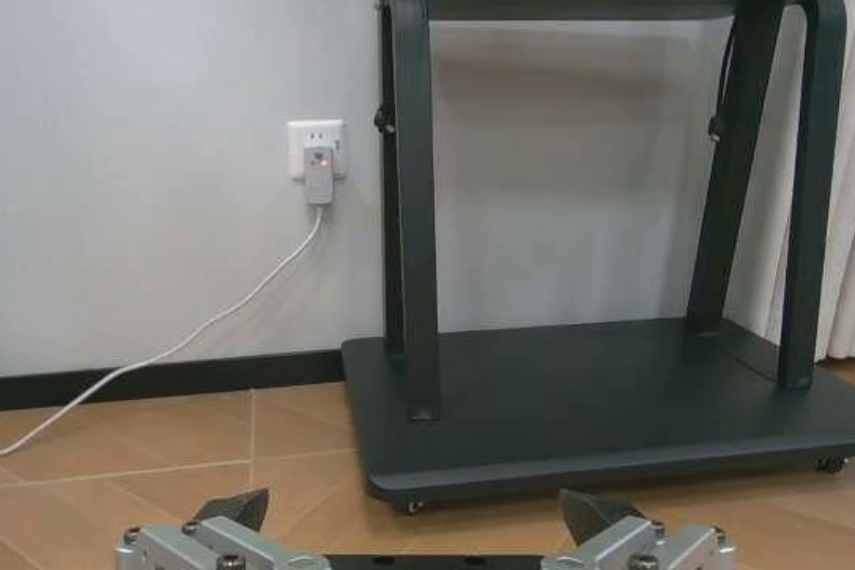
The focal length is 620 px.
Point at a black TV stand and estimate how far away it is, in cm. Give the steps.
Pixel: (466, 414)
Edges: (384, 242), (828, 205)
Span in pixels = √((828 - 384)² + (242 - 205)²) = 446 px
True span ≈ 58.7 cm
Depth = focal length × true span / span in pixels = 620 × 58.7 / 446 = 81.6 cm
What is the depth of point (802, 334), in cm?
82.3
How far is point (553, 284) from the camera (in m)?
1.11
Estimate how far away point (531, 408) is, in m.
0.82
